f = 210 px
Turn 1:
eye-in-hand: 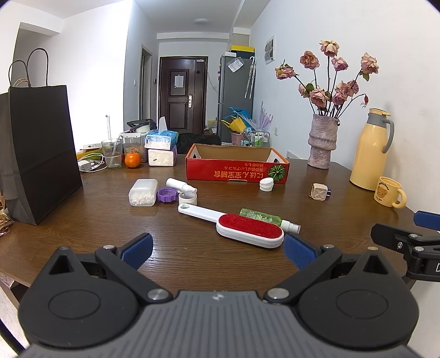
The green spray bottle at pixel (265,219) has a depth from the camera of 39.9 cm.
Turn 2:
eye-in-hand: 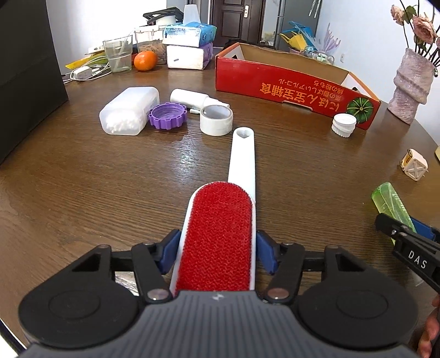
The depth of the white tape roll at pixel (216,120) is 25.0 cm.
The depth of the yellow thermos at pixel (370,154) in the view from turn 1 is 60.8 cm.
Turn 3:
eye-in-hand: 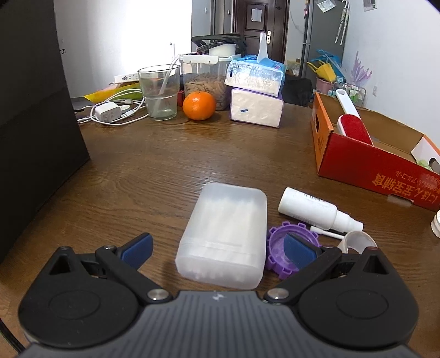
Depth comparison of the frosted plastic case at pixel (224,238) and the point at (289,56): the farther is the point at (289,56).
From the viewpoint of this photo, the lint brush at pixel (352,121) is 30.1 cm away.
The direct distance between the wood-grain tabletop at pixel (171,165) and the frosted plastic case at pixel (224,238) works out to 16.4 cm.
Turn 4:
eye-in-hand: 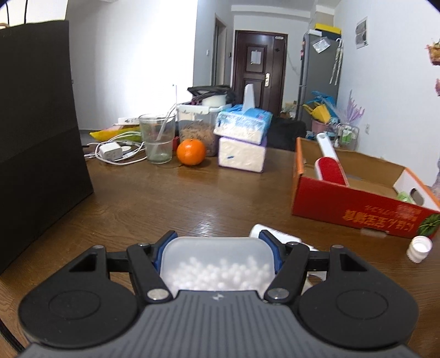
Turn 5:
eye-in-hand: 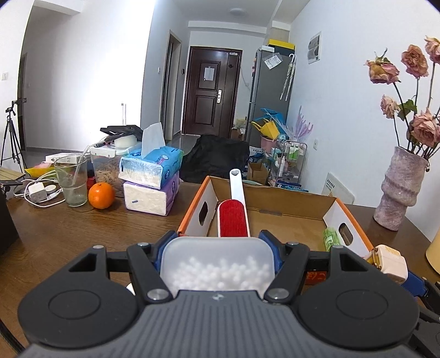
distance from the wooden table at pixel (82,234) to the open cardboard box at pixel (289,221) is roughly 45.2 cm
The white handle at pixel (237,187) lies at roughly 43.6 cm from the camera.
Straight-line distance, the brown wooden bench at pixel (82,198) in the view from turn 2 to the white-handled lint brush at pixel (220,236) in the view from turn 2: 15.9 cm.
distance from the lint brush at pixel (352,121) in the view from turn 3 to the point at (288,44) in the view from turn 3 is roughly 436.8 cm
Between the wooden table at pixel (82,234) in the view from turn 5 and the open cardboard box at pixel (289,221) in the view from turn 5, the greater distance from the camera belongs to the open cardboard box.
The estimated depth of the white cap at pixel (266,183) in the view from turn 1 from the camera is 58.3 cm.
